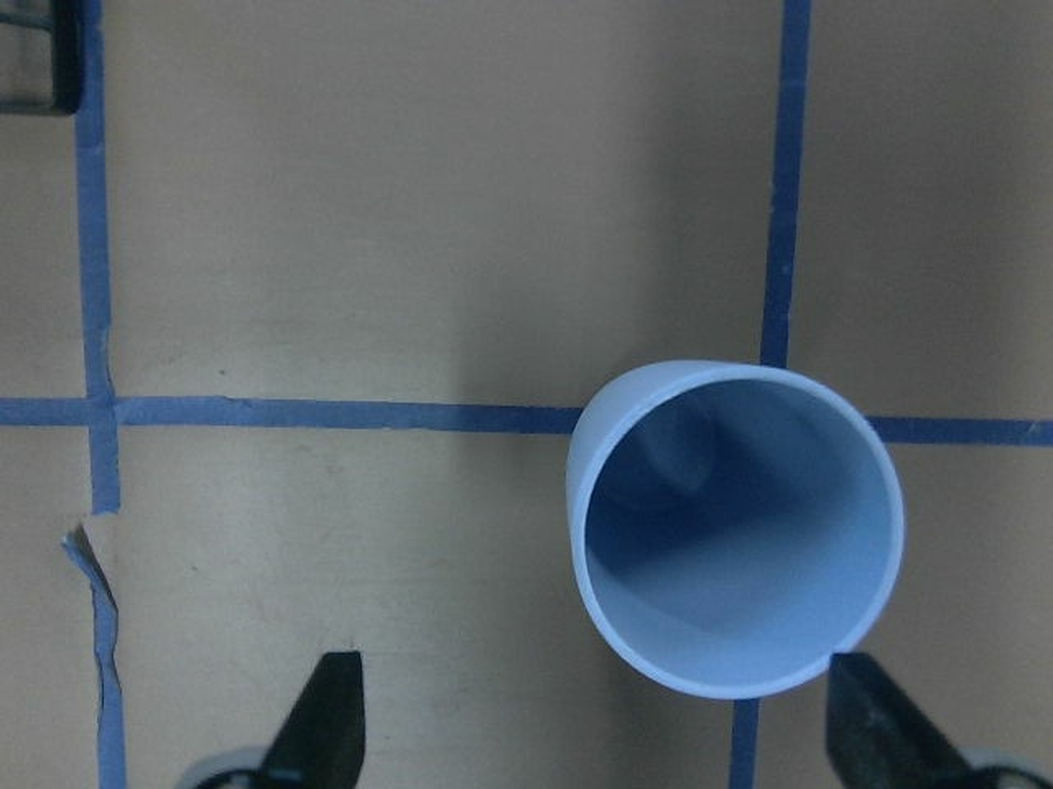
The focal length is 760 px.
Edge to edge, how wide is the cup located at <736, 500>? about 0.081 m
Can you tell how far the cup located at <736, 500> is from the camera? about 0.263 m
